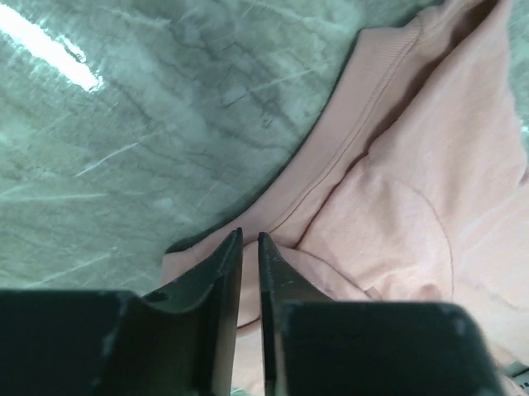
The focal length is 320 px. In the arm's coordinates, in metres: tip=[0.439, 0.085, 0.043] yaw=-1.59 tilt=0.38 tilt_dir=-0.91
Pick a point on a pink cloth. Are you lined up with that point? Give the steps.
Pink cloth: at (399, 202)
Where the gripper would land: (235, 200)
Gap right in the picture ≈ 0.092 m
Gap up in the picture ≈ -0.009 m
Picture right, in the arm's axes = (cos(yaw), sin(yaw)) = (cos(-1.59), sin(-1.59)) = (-0.019, -1.000)
Picture up, in the arm's axes = (-sin(yaw), cos(yaw)) = (1.000, -0.019)
Move = gap right × picture right + gap up × picture up = 0.092 × (-0.019, -1.000) + (-0.009) × (1.000, -0.019) = (-0.011, -0.092) m
Target = tip + move = (0.439, 0.085) + (-0.011, -0.092) = (0.428, -0.007) m
Distance to move = √((-0.011)² + (-0.092)²) = 0.093 m
Lined up (within 0.02 m)? 0.093 ≥ 0.02, so no
